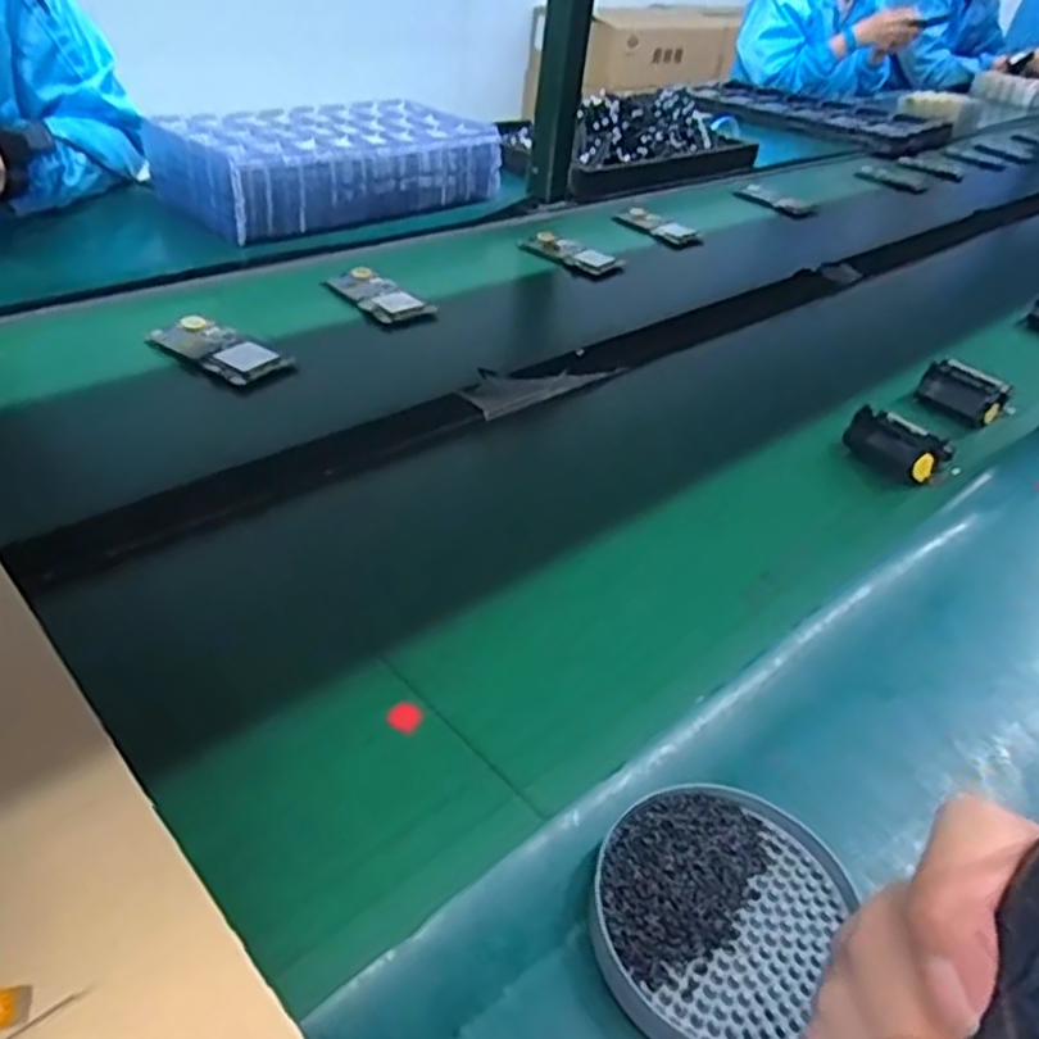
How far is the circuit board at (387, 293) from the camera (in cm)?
85.1
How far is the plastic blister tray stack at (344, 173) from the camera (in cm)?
106.6
